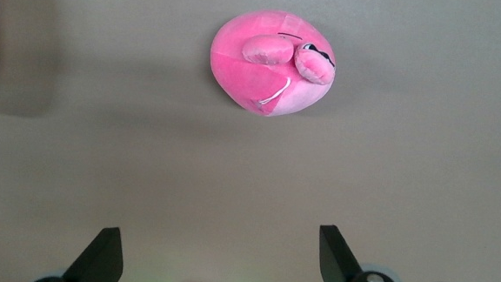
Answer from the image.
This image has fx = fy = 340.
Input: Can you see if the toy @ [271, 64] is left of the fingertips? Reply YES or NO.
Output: NO
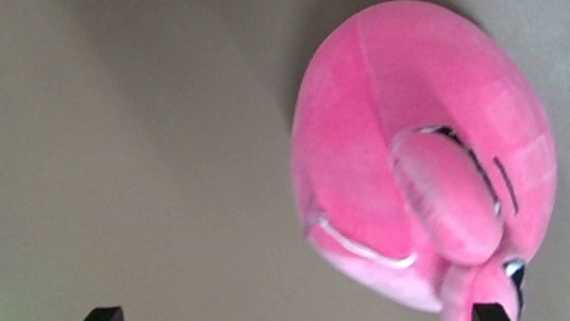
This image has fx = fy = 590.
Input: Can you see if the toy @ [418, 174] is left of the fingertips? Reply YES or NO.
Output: NO
